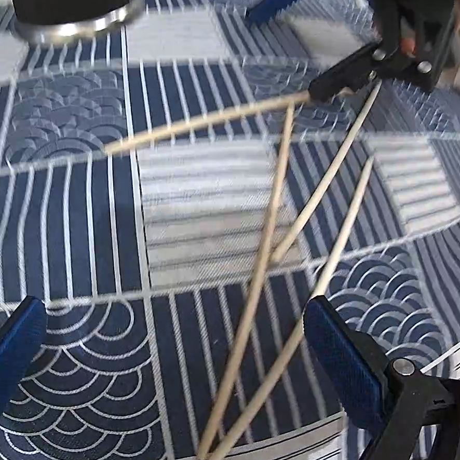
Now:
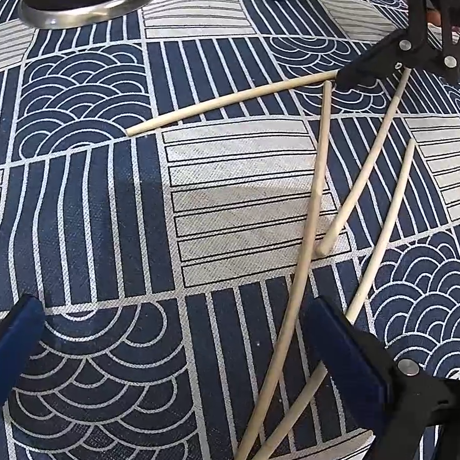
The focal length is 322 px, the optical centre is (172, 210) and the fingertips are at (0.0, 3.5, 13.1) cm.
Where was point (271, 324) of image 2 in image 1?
[227, 325]
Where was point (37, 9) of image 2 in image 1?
[28, 23]
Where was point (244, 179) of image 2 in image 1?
[208, 195]
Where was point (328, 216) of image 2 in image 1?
[284, 229]
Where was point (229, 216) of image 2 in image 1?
[192, 227]
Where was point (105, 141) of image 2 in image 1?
[84, 157]
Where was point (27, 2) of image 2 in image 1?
[19, 17]
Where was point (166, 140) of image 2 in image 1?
[139, 158]
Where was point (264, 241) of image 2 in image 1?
[223, 250]
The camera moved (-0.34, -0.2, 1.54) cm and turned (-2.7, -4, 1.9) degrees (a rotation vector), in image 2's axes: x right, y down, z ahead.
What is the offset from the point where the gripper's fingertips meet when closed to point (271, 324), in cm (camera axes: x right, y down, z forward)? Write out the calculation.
In image 1: (227, 325)
Lens distortion: too large to triangulate
Depth: about 10.4 cm
Right of the camera: about 3.5 cm
Down from the camera: about 4.0 cm
Offset = (right, down, depth) - fingertips = (3.5, 4.0, 10.4) - (0.0, 3.5, 13.1) = (3.5, 0.5, -2.7) cm
Between the fingers? maybe
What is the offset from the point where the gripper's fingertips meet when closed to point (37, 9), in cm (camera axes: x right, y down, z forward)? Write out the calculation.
In image 1: (28, 23)
Lens distortion: too large to triangulate
Depth: about 17.7 cm
Right of the camera: about -9.4 cm
Down from the camera: about -14.0 cm
Offset = (right, down, depth) - fingertips = (-9.4, -14.0, 17.7) - (0.0, 3.5, 13.1) = (-9.4, -17.5, 4.6) cm
Between the fingers? no
